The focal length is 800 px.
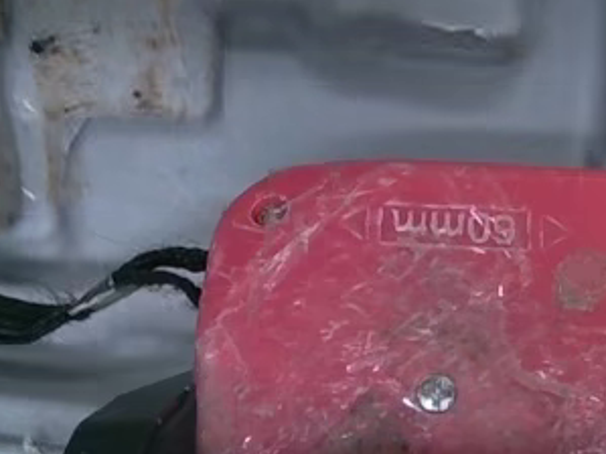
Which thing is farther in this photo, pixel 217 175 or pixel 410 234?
pixel 217 175

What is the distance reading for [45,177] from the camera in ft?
0.422

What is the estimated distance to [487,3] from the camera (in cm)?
12.7

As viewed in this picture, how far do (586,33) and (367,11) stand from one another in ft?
0.119

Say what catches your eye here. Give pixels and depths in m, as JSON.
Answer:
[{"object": "tape measure", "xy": [448, 404], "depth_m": 0.083}]

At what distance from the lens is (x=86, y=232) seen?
130 millimetres

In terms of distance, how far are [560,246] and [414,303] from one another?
0.058ft

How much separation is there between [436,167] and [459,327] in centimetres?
1.9

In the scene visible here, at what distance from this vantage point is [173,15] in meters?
0.129

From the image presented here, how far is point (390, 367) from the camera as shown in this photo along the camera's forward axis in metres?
0.085

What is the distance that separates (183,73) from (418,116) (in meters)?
0.038

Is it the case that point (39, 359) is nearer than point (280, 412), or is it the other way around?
point (280, 412)

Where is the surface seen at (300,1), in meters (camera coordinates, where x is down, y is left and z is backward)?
(-0.035, 0.000, -0.127)

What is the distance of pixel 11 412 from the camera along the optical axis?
0.119 meters

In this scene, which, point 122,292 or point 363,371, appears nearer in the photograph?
point 363,371

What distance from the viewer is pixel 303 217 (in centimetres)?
9.2

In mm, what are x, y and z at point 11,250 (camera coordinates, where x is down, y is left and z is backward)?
(4, 44, -125)

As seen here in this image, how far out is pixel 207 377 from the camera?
0.088m
